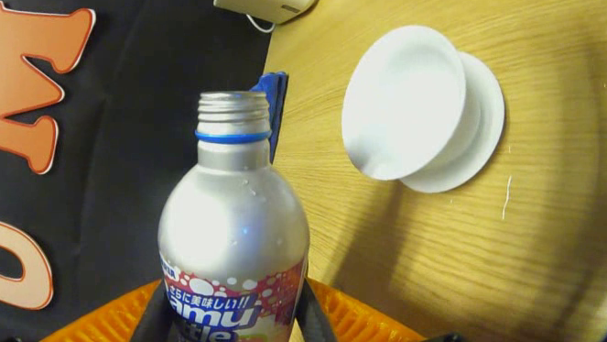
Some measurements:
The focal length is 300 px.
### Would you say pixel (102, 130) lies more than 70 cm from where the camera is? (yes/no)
no

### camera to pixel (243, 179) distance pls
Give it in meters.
~0.100 m

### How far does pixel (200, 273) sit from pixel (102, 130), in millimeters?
~501 mm

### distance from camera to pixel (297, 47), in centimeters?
~44.2 cm

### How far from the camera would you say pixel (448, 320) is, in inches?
~4.5 in

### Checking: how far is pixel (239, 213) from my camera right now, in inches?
~3.7 in

